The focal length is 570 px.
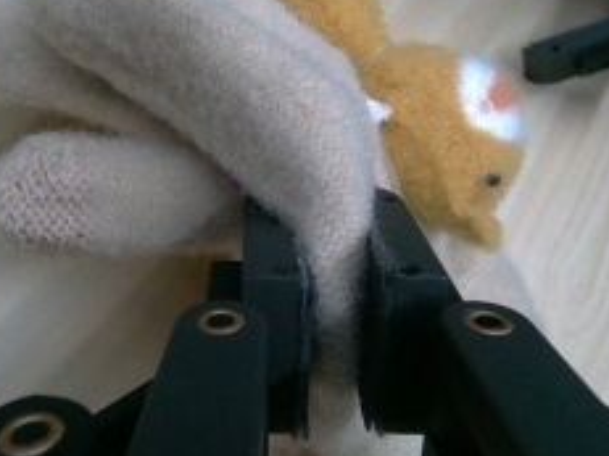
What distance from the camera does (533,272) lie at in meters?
0.207

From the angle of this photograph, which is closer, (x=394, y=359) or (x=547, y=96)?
(x=394, y=359)

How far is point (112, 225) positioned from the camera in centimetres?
9.6

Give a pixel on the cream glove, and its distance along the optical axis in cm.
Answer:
[212, 64], 8.2 cm

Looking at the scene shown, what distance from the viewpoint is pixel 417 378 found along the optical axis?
81 mm

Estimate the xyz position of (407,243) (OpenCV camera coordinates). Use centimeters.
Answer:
(1.5, 0.2, 8.6)

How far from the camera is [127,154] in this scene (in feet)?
0.322

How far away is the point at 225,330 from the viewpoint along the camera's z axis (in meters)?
0.069

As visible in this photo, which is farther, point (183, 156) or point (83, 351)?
point (83, 351)

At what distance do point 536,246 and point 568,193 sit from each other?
3.2 cm

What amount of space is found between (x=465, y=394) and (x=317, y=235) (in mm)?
33

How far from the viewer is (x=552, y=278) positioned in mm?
209

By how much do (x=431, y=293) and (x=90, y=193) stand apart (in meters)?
0.057

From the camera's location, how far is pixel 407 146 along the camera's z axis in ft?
0.372

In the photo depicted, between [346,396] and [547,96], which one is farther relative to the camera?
[547,96]

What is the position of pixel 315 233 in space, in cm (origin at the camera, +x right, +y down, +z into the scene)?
(0.1, 0.1, 8.9)

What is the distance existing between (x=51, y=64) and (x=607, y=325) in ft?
0.653

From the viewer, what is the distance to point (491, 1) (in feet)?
0.853
